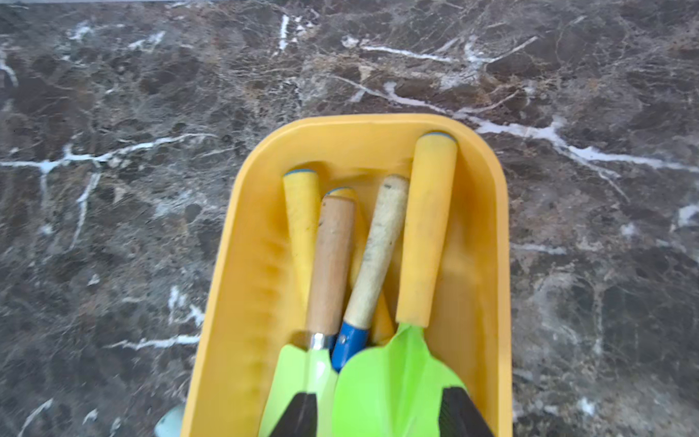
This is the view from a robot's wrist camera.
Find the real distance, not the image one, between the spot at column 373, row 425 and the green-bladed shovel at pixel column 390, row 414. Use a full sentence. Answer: The green-bladed shovel at pixel column 390, row 414 lies at a distance from the spot at column 373, row 425 of about 1.1 cm.
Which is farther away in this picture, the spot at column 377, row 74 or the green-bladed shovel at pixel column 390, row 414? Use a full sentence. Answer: In this photo, of the spot at column 377, row 74 and the green-bladed shovel at pixel column 390, row 414, the more distant one is the spot at column 377, row 74.
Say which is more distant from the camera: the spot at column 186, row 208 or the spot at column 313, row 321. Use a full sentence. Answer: Measured from the camera, the farther of the spot at column 186, row 208 and the spot at column 313, row 321 is the spot at column 186, row 208.
